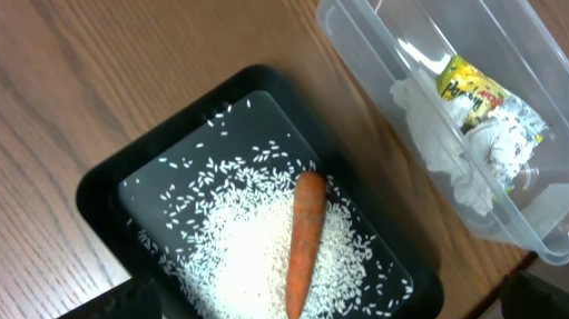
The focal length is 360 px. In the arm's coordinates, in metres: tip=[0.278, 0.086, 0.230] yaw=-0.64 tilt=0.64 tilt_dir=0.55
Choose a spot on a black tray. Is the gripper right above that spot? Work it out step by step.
Black tray: at (105, 193)
Where the gripper would land: (256, 235)
Gap right in the picture ≈ -0.123 m
Gap up in the picture ≈ 0.033 m
Picture right, in the arm's axes = (cos(yaw), sin(yaw)) = (cos(-0.64), sin(-0.64)) = (0.802, -0.597)
Picture up, in the arm's axes = (-sin(yaw), cos(yaw)) = (0.597, 0.802)
Move = gap right · picture right + gap up · picture up = -0.123 · (0.802, -0.597) + 0.033 · (0.597, 0.802) = (-0.079, 0.100) m
Target = tip + move = (0.278, 0.086) + (-0.079, 0.100) = (0.199, 0.186) m
Length of the move = √((-0.079)² + 0.100²) = 0.127 m
Lined up (within 0.02 m)? 0.127 ≥ 0.02, so no
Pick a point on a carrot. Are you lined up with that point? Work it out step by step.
Carrot: at (310, 192)
Where the gripper would land: (256, 235)
Gap right in the picture ≈ 0.041 m
Gap up in the picture ≈ 0.037 m
Picture right, in the arm's axes = (cos(yaw), sin(yaw)) = (cos(-0.64), sin(-0.64)) = (0.802, -0.597)
Picture up, in the arm's axes = (-sin(yaw), cos(yaw)) = (0.597, 0.802)
Move = gap right · picture right + gap up · picture up = 0.041 · (0.802, -0.597) + 0.037 · (0.597, 0.802) = (0.055, 0.005) m
Target = tip + move = (0.278, 0.086) + (0.055, 0.005) = (0.333, 0.091) m
Length of the move = √(0.055² + 0.005²) = 0.055 m
Lined up (within 0.02 m)? 0.055 ≥ 0.02, so no
